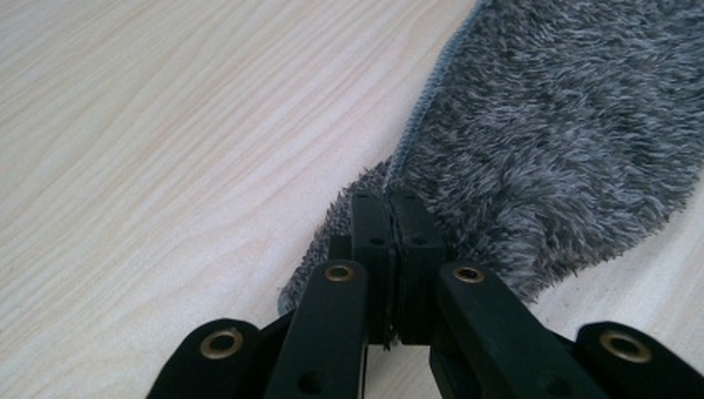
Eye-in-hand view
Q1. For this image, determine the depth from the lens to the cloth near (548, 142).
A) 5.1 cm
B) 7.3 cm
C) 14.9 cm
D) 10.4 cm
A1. C) 14.9 cm

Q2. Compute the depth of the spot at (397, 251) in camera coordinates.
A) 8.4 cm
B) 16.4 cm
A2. A) 8.4 cm

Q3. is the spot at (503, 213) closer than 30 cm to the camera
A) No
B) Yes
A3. B) Yes

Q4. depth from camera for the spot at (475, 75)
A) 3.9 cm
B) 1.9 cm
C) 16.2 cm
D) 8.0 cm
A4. C) 16.2 cm

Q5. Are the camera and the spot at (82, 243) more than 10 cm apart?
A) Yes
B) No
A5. A) Yes

